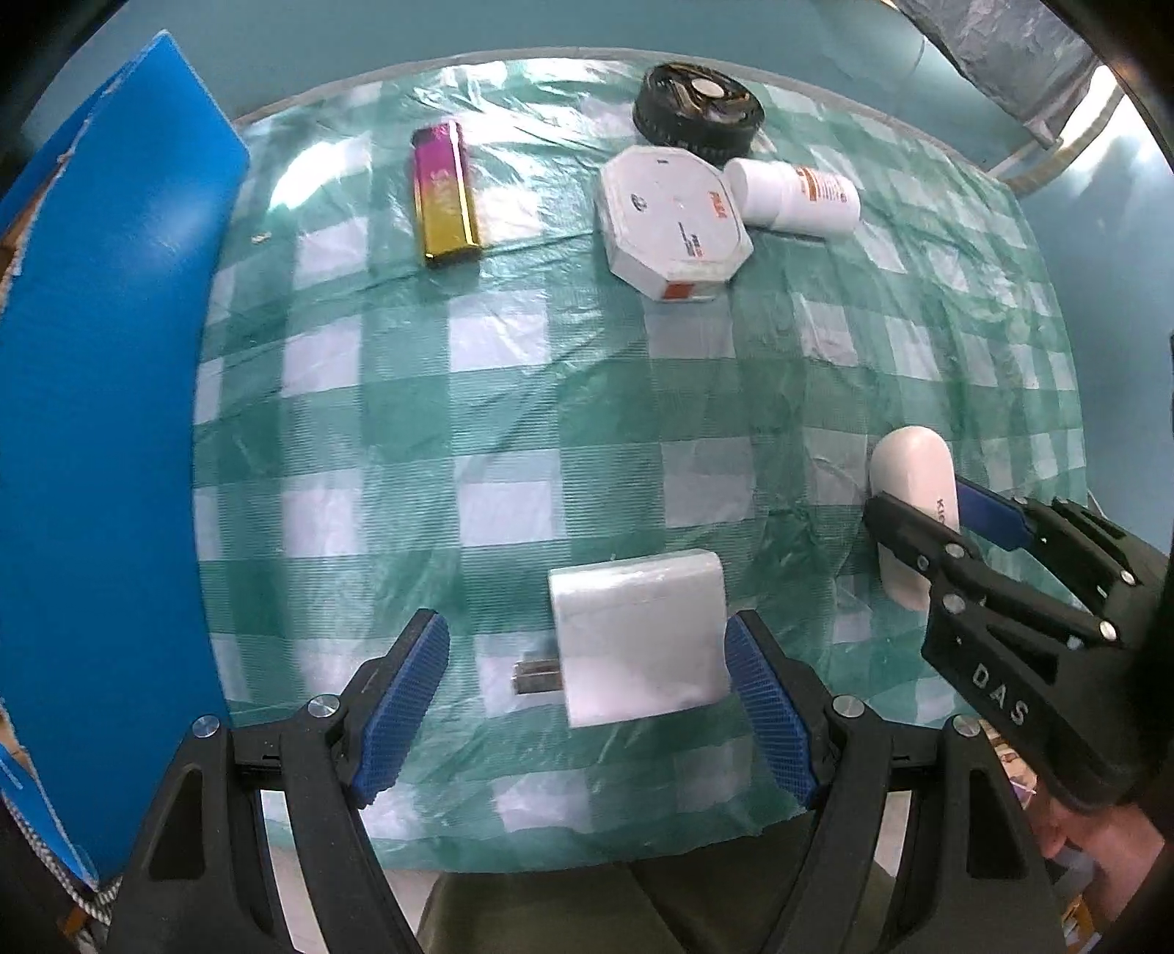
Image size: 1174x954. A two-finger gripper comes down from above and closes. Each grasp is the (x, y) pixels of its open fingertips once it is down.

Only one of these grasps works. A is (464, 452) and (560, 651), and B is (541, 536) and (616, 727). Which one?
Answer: B

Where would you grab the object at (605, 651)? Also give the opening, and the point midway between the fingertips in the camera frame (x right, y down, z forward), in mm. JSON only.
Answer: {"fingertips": [[521, 644], [729, 611]], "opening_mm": 70, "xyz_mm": [15, 44, 140]}

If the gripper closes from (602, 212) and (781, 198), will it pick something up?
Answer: No

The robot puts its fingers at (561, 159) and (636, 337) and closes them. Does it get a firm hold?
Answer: No

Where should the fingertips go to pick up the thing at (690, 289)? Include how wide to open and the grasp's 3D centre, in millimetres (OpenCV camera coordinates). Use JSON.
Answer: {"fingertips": [[718, 328], [719, 165]], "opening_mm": 86, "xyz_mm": [54, -102, 150]}

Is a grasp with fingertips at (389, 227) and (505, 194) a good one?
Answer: Yes

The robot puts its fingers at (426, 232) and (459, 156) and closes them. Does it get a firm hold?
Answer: No

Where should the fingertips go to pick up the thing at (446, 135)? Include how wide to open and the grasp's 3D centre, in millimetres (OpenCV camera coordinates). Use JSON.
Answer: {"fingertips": [[391, 205], [497, 179]], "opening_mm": 45, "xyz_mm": [-57, -123, 146]}

